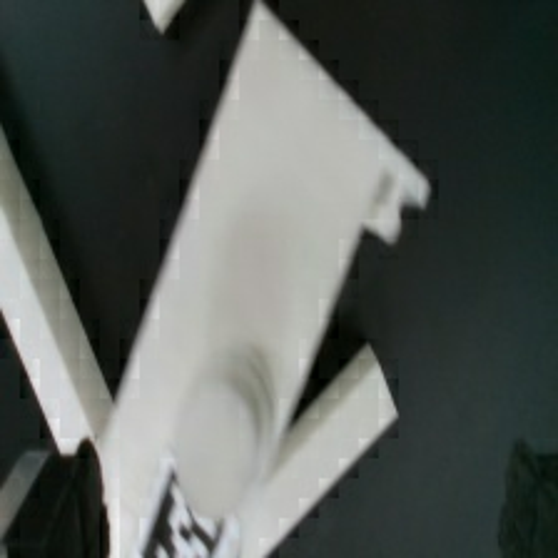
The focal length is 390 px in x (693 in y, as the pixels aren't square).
<question>Pixel (158, 469) — depth?
[A] 6.9 cm
[B] 11.9 cm
[C] 20.5 cm
[D] 35.4 cm</question>
<answer>B</answer>
<question>Is pixel (51, 118) less than 50 cm out from the lens?
[A] Yes
[B] No</question>
<answer>A</answer>
<question>Seen from the camera, which is farther off, pixel (297, 208) or pixel (496, 240)?
[A] pixel (297, 208)
[B] pixel (496, 240)</question>
<answer>B</answer>
<question>What depth would a depth sensor at the camera report for pixel (511, 193)?
[A] 24.6 cm
[B] 36.0 cm
[C] 11.5 cm
[D] 16.8 cm</question>
<answer>A</answer>
<question>Give me the range from the camera to pixel (332, 469).
[A] 22.9 cm
[B] 15.1 cm</question>
<answer>A</answer>
<question>Looking at this photo, what's the depth of pixel (135, 332)?
[A] 11.5 cm
[B] 7.8 cm
[C] 17.2 cm
[D] 25.6 cm</question>
<answer>D</answer>
